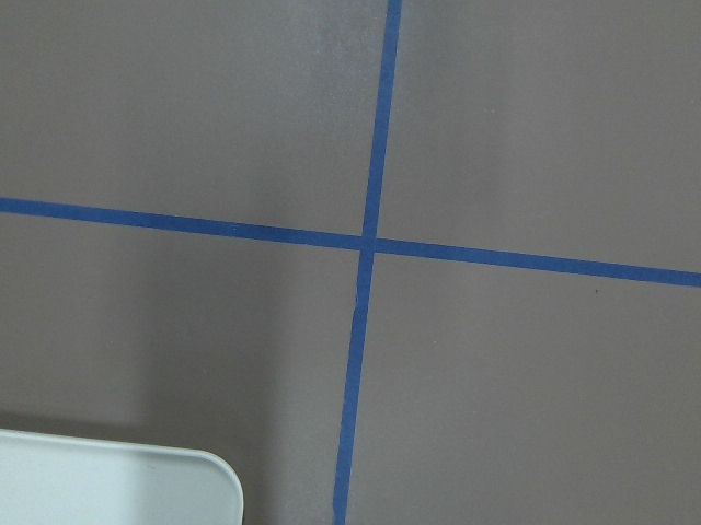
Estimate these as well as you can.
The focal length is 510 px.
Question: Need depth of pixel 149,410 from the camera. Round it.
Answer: Pixel 149,410 appears at a camera distance of 14 inches.

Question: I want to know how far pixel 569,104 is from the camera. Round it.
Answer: Looking through the camera, pixel 569,104 is about 14 inches away.

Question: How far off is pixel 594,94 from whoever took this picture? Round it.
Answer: The camera is separated from pixel 594,94 by 14 inches.

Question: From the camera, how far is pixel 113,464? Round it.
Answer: The z-distance from the camera to pixel 113,464 is 13 inches.

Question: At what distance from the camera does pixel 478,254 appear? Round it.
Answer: Looking through the camera, pixel 478,254 is about 14 inches away.

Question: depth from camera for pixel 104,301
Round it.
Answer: Along the camera's viewing axis, pixel 104,301 is 14 inches out.

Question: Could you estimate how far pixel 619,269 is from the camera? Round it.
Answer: The z-distance from the camera to pixel 619,269 is 14 inches.

